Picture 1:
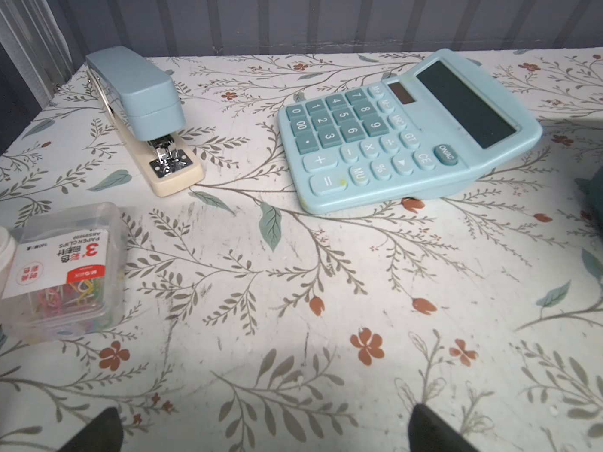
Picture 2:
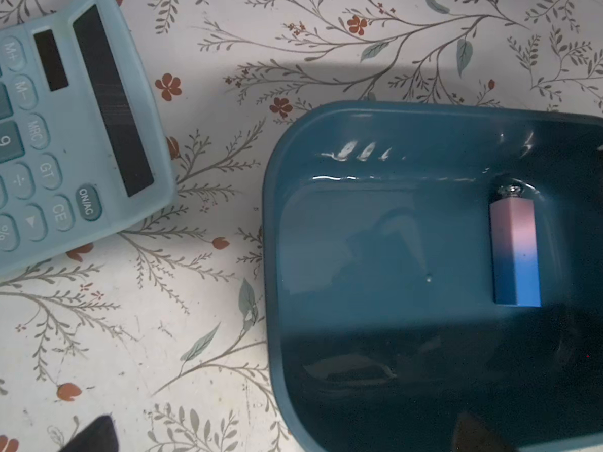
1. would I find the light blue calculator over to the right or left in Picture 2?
left
